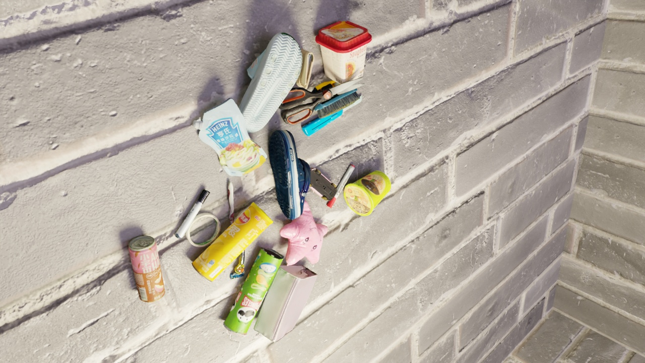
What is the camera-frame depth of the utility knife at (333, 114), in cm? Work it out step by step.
Edges: (302, 130), (359, 93)
True size across the line of sight ≈ 18.6 cm
Size in the image = √((359 - 302)² + (130 - 93)²) = 68 px
Focal length ≈ 460 px
Distance = focal length × true size / size in the image = 460 × 18.6 / 68 = 125.8 cm
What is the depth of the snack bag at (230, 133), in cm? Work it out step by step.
Edges: (210, 109), (249, 172)
True size across the line of sight ≈ 17.0 cm
Size in the image = √((249 - 210)² + (172 - 109)²) = 74 px
Distance = focal length × true size / size in the image = 460 × 17.0 / 74 = 105.7 cm
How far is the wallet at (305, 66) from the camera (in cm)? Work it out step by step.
Edges: (308, 51), (302, 87)
True size across the line of sight ≈ 8.9 cm
Size in the image = √((308 - 302)² + (87 - 51)²) = 36 px
Distance = focal length × true size / size in the image = 460 × 8.9 / 36 = 113.7 cm
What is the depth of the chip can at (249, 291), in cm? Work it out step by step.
Edges: (273, 250), (233, 331)
True size across the line of sight ≈ 24.7 cm
Size in the image = √((273 - 233)² + (331 - 250)²) = 90 px
Distance = focal length × true size / size in the image = 460 × 24.7 / 90 = 126.2 cm
